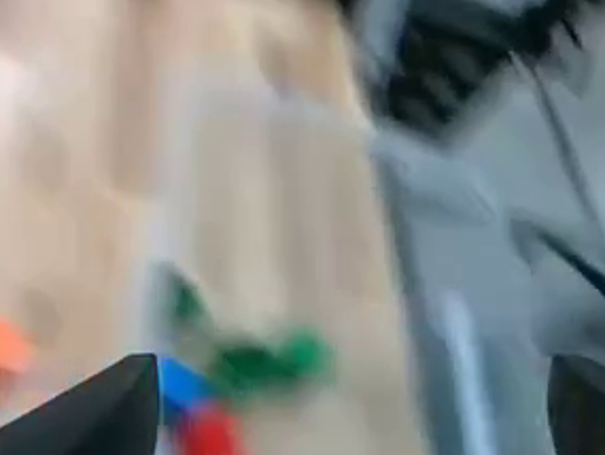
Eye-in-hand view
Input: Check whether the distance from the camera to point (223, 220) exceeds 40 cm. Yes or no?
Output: Yes
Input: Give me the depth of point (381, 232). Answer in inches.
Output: Approx. 21.3 in
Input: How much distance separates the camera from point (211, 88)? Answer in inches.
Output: Approx. 21.7 in
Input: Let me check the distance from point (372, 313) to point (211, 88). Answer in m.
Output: Approx. 0.218 m
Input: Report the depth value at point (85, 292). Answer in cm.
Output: Approx. 40.1 cm
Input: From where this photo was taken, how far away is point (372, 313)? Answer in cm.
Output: Approx. 49.2 cm
